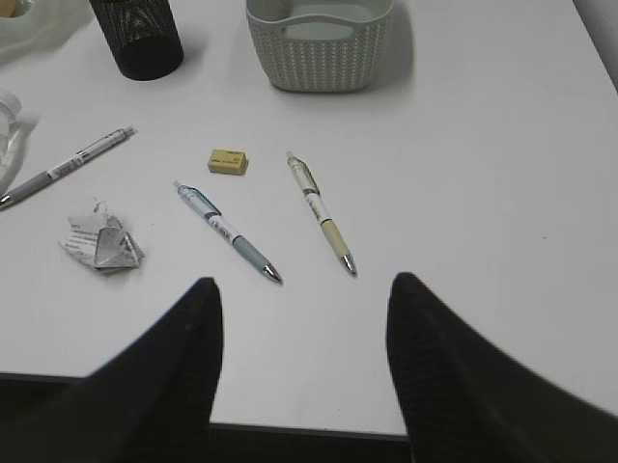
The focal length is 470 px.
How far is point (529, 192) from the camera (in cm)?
42.0
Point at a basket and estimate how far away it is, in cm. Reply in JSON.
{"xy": [319, 42], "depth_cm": 45.0}
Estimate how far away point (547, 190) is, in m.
0.421
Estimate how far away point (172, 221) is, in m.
0.419
